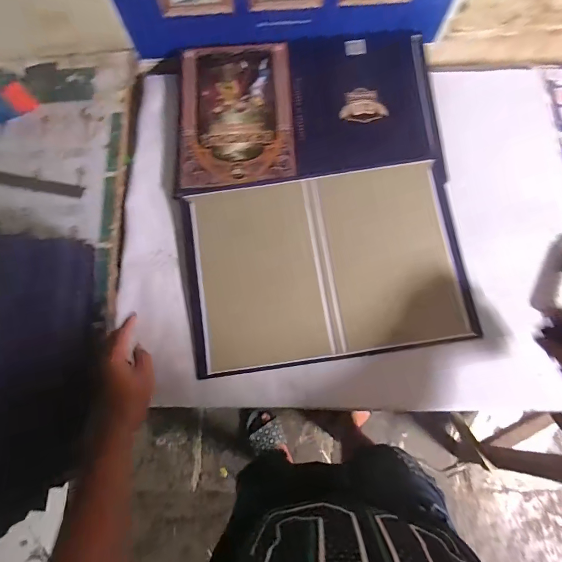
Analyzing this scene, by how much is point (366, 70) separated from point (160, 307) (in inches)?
22.13

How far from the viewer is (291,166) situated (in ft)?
1.92

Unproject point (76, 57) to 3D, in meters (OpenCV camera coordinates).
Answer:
(-0.382, -0.416, 0.613)

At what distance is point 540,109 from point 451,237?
32.1 centimetres

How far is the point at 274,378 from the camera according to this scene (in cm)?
55.6

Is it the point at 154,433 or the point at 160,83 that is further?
the point at 154,433

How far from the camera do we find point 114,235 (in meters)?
0.56

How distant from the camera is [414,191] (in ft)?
1.90

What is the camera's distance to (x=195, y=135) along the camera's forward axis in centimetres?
59.9

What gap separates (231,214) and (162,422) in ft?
3.34

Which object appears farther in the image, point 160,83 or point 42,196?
point 160,83

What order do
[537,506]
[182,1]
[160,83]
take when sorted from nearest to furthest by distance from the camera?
[182,1] → [160,83] → [537,506]

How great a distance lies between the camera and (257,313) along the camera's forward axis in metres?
0.66

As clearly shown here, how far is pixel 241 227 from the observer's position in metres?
0.62

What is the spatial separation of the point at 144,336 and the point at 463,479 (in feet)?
3.88

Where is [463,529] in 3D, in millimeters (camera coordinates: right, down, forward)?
(569, 774, 1202)

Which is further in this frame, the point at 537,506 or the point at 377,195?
the point at 537,506

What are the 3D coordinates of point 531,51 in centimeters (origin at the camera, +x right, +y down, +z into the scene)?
(50.3, -46.6, 69.8)

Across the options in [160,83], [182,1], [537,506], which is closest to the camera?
[182,1]

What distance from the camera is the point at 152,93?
24.85 inches

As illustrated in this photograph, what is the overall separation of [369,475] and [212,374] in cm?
34.5

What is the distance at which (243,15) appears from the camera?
1.945 feet

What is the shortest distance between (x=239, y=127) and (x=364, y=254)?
1.029 ft
